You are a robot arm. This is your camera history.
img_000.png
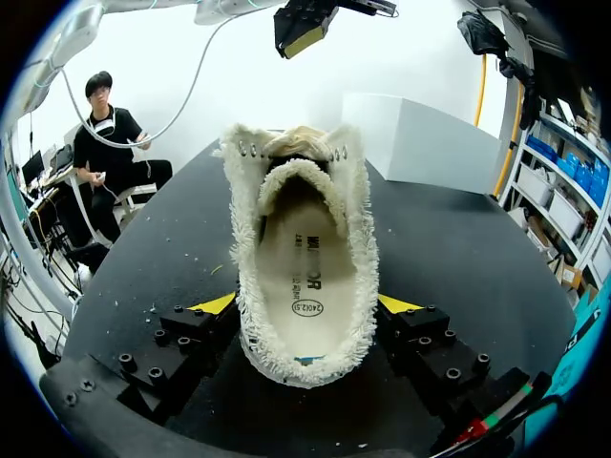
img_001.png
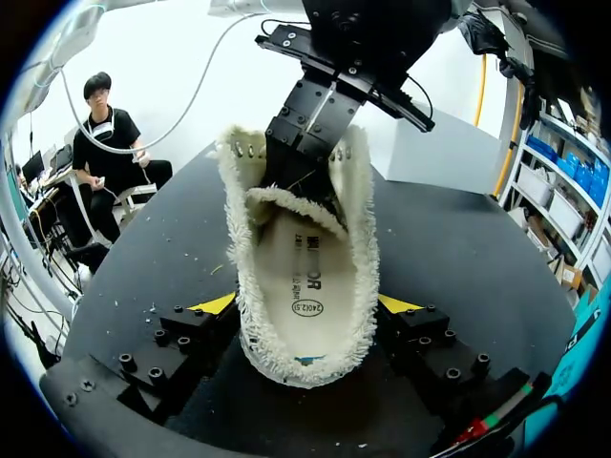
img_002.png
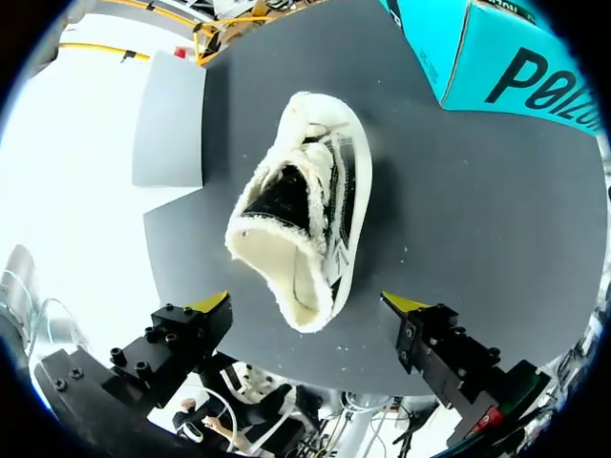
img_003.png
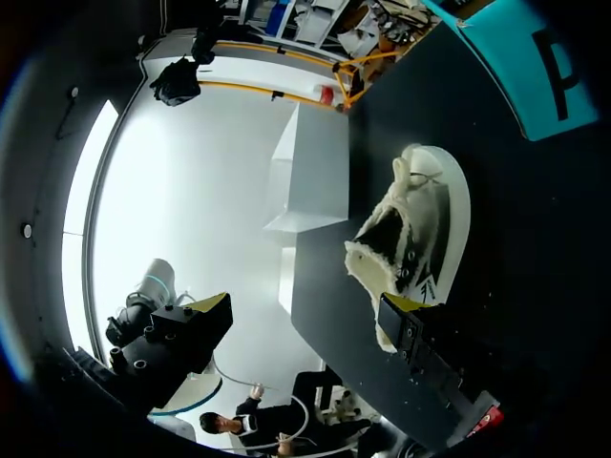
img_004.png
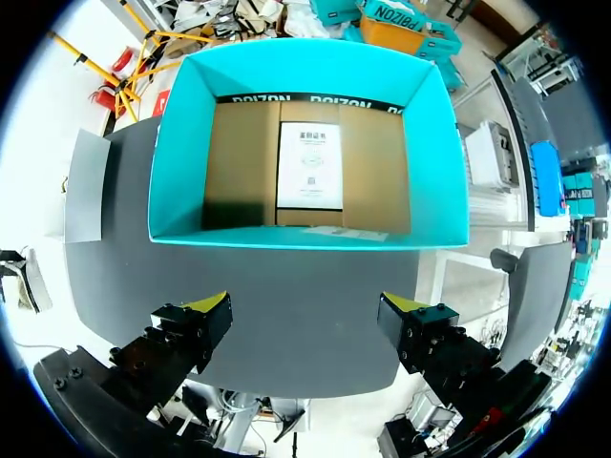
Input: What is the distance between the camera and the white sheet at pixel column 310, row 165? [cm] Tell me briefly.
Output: Roughly 34.7 cm.
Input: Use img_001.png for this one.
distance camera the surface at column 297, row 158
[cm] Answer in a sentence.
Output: Its depth is about 12.7 cm.
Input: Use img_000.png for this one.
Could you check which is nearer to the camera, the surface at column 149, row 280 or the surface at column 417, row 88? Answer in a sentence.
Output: I'd say the surface at column 149, row 280.
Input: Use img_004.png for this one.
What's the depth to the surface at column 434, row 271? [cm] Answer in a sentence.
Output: It's about 38.4 cm away.
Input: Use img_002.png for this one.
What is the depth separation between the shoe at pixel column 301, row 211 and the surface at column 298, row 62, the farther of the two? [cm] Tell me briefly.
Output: Around 8.6 cm deeper.
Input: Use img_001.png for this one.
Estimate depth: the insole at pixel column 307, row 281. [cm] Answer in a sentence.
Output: It's 11.5 cm away.
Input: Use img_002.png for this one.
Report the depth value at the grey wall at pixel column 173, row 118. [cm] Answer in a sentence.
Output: It's about 25.6 cm away.
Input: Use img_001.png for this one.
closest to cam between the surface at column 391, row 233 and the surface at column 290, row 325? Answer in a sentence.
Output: The surface at column 290, row 325 is in front.
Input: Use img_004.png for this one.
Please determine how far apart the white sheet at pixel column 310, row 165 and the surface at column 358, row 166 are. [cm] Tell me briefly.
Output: Around 8.7 cm, point to point.
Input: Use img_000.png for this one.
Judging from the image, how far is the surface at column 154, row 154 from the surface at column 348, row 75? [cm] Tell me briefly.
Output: Around 167.8 cm, point to point.
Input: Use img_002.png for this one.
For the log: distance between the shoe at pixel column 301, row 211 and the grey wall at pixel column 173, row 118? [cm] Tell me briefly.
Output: 31.3 cm
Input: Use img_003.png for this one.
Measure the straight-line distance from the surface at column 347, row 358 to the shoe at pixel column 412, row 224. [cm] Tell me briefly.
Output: Around 33.7 cm, point to point.
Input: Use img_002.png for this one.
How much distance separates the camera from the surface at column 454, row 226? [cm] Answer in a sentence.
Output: It's about 17.1 cm away.
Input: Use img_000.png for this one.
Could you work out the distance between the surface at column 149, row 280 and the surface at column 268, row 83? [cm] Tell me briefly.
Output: Estimated: 143.4 cm.
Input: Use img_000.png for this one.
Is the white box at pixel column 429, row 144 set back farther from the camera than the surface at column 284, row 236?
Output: Yes
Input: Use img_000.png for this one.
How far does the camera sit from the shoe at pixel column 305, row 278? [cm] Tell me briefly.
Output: 12.0 cm or so.
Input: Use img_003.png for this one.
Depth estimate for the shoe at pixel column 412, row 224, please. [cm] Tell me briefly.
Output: Maybe 17.3 cm.
